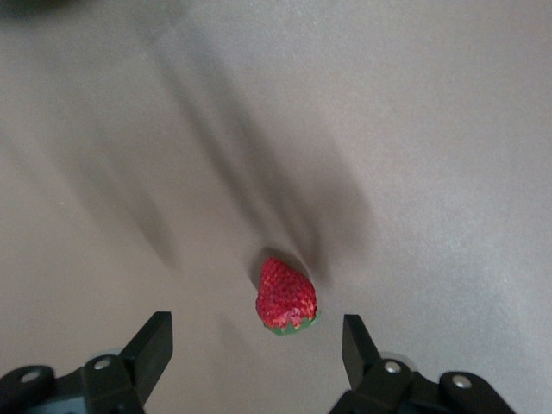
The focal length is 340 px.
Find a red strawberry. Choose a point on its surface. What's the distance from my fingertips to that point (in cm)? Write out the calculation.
Where the fingertips would meet: pixel (257, 337), depth ≈ 16.4 cm
Red strawberry: pixel (286, 297), depth ≈ 16.2 cm
Forward = object depth − fingertip depth = 16.2 − 16.4 = -0.2 cm
Right of the fingertips ≈ 1.4 cm
Down from the fingertips ≈ -2.0 cm
Distance = √(forward² + right² + down²) = √((-0.2)² + 1.4² + (-2.0)²) = 2.4 cm
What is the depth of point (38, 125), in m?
0.18
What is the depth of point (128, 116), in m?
0.17
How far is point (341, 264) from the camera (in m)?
0.18
